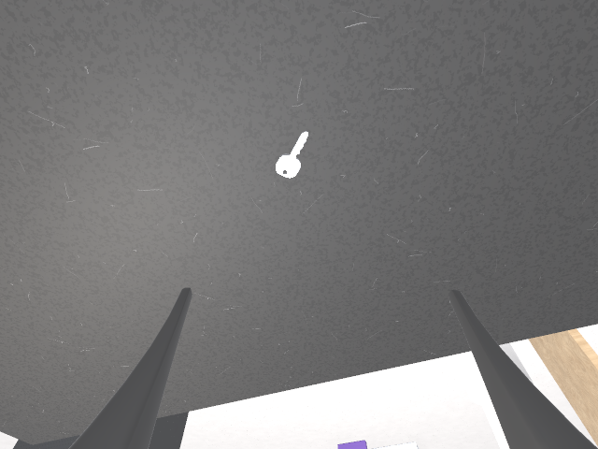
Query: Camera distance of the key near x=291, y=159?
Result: 26.6 centimeters
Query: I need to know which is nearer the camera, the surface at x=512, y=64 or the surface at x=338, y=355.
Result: The surface at x=512, y=64
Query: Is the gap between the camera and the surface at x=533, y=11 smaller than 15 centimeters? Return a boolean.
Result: False
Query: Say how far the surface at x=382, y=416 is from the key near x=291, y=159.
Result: 278.7 centimeters
